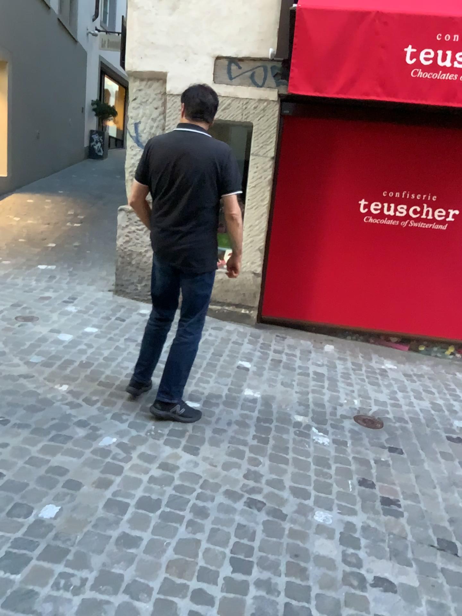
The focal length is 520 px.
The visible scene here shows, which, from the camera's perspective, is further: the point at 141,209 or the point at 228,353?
the point at 228,353

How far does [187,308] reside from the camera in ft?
9.07

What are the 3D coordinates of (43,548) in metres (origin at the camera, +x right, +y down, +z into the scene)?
(-0.62, 0.83, 1.72)

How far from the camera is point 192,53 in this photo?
425 cm

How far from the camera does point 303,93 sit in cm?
353

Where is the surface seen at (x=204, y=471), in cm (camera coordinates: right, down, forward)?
(-12, 78, 236)

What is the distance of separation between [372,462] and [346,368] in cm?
138

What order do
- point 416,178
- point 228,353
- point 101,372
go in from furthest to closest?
1. point 416,178
2. point 228,353
3. point 101,372

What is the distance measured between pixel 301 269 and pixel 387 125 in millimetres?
1425

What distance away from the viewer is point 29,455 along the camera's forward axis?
7.41 feet

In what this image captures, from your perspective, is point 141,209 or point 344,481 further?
point 141,209

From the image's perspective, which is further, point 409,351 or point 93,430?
point 409,351

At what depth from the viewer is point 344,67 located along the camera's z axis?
11.3 ft

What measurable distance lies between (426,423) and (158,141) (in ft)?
7.73

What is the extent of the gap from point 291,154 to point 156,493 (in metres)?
3.30

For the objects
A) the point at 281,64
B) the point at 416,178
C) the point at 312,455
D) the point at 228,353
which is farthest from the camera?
the point at 416,178

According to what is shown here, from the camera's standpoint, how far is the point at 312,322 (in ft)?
15.8

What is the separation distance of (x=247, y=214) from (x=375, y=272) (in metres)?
1.26

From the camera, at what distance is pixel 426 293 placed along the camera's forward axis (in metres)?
4.64

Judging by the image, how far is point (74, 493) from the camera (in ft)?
6.70

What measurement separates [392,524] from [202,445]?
0.95 metres

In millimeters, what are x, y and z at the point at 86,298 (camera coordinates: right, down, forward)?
(-1267, -25, 4559)

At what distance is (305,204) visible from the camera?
4613 mm
